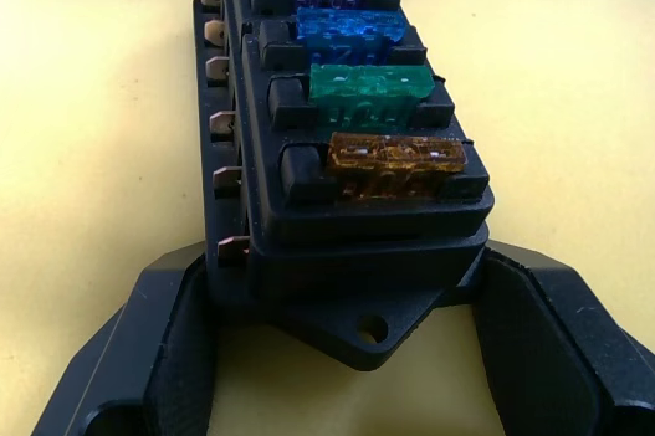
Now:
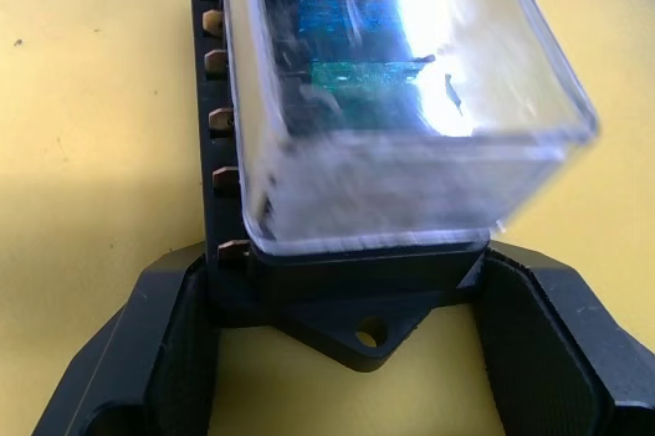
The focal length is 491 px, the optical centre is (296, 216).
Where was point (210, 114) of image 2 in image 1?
on the gripper
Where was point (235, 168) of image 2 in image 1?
on the gripper
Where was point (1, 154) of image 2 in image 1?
[118, 79]
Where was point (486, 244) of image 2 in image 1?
on the gripper
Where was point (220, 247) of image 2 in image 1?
on the gripper
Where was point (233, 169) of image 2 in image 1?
on the gripper
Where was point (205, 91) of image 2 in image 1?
on the gripper
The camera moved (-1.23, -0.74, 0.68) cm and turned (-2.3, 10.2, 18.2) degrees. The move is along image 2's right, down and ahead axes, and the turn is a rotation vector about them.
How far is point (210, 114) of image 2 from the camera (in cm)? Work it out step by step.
Same point in image 1: it moves with the camera, so can't triangulate
Depth by eye ≈ 9.7 cm
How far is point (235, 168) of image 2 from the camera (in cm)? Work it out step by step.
Same point in image 1: it moves with the camera, so can't triangulate
Depth by eye ≈ 8.9 cm
